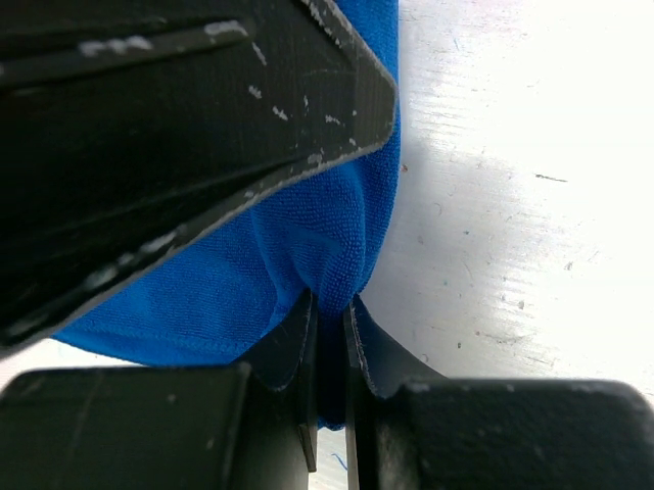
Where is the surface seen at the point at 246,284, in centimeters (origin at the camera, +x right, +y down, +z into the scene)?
(-3.6, 1.3, 16.4)

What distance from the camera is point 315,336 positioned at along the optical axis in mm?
98

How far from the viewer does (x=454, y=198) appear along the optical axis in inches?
5.51

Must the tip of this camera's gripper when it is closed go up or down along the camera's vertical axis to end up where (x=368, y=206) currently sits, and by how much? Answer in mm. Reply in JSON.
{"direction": "up", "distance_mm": 34}

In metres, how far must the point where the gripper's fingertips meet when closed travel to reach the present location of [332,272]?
0.02

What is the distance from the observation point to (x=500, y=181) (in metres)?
0.14

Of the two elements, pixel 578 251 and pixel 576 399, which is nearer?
pixel 576 399

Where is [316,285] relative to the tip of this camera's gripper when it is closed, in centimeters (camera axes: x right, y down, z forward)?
(-0.5, -0.6, -1.1)

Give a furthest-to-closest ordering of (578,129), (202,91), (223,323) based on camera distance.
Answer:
1. (223,323)
2. (578,129)
3. (202,91)

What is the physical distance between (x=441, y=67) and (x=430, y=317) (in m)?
0.09

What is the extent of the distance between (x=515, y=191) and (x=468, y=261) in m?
0.03

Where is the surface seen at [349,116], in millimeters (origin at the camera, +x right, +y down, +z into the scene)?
(3, -24, 72)

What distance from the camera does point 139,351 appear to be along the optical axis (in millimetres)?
186

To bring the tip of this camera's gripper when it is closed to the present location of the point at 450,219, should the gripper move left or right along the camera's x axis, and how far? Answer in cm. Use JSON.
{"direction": "right", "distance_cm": 4.2}

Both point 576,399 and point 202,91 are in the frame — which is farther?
point 202,91

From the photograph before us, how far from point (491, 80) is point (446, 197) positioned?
40 millimetres

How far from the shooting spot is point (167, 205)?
0.182 ft

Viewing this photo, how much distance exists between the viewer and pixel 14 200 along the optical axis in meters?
0.04

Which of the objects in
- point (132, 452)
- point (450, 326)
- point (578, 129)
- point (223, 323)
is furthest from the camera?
point (223, 323)

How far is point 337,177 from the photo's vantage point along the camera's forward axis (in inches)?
5.24

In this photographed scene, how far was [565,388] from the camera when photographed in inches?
1.29

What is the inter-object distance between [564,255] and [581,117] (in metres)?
0.04

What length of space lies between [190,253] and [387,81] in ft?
0.40

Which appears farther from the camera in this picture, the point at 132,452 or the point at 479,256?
the point at 479,256

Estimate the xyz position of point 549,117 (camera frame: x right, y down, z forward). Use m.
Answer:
(0.068, -0.043, 0.127)

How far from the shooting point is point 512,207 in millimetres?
135

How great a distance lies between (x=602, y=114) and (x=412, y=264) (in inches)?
3.00
